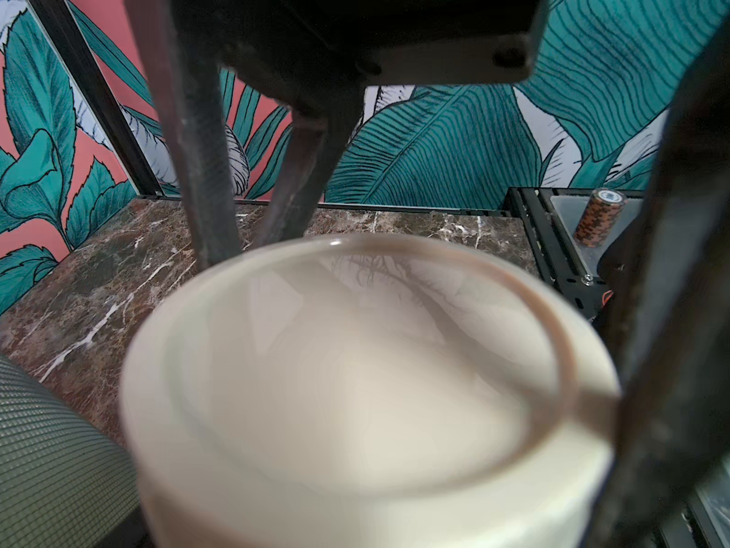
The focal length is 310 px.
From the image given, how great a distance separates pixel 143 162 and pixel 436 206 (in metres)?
0.602

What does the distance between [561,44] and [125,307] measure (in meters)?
0.669

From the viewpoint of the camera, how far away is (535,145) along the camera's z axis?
49.6 cm

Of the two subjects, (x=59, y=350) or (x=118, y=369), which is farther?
(x=59, y=350)

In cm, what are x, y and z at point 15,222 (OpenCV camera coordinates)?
(-52.0, -7.2, 45.5)

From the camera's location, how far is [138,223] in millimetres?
538

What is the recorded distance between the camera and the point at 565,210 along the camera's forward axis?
49.5cm

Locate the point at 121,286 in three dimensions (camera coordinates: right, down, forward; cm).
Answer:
(-34.6, 1.6, 43.8)

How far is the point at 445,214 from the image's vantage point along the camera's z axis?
509 millimetres

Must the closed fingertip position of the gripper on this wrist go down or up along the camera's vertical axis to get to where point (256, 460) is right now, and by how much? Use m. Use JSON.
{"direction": "up", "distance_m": 0.022}

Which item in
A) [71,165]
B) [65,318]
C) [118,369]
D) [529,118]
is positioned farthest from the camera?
[71,165]

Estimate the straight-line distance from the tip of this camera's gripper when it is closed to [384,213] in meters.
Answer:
0.443

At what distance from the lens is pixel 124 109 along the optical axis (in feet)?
1.856

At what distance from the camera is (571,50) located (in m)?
0.405

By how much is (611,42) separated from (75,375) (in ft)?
2.486

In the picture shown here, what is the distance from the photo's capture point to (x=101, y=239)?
512mm

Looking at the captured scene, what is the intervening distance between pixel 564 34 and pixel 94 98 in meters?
0.751

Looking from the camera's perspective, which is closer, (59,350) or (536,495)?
(536,495)

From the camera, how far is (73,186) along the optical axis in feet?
1.725

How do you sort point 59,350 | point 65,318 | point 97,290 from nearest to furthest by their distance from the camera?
1. point 59,350
2. point 65,318
3. point 97,290

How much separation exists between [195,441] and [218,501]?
1.3 centimetres

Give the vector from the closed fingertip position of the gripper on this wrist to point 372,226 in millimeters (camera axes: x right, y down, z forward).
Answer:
(11, -119, 393)

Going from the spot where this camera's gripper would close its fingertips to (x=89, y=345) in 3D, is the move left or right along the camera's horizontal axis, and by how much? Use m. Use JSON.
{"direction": "left", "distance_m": 0.331}

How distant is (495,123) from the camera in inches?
18.83

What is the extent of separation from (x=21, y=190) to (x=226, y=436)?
0.658 m

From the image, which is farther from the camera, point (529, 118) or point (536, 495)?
point (529, 118)

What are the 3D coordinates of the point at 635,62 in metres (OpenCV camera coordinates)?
(0.366, -0.267, 0.406)
